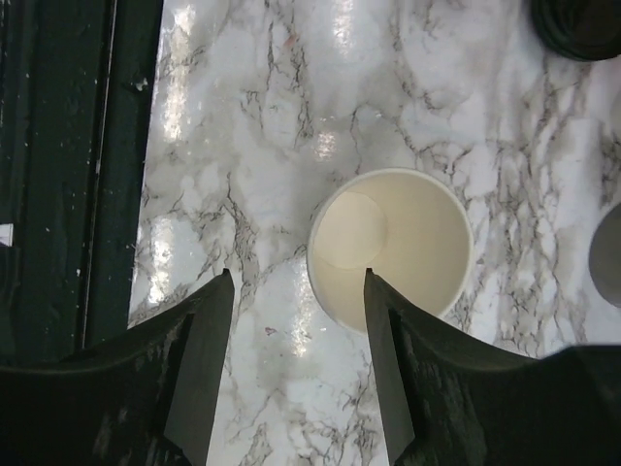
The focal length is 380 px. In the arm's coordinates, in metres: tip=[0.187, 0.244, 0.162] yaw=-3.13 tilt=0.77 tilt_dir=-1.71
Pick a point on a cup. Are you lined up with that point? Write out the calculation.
Cup: at (395, 222)
Going straight down, the gripper lands at: (277, 240)
Offset right in the picture ~ 0.090 m
Offset up in the picture ~ 0.013 m
Picture right, in the arm's axes = (cos(yaw), sin(yaw)) = (cos(-3.13), sin(-3.13)) = (-1.000, -0.012)
Picture up, in the arm's axes = (-sin(yaw), cos(yaw)) = (0.012, -1.000)
Move = offset right * picture right + offset up * picture up = 0.090 * (-1.000, -0.012) + 0.013 * (0.012, -1.000) = (-0.090, -0.014) m
Target = tip + move = (0.187, 0.244) + (-0.090, -0.014) = (0.097, 0.230) m
Length of the move = sqrt((-0.090)**2 + (-0.014)**2) = 0.091 m
Lined up (within 0.02 m)? 0.091 >= 0.02, so no
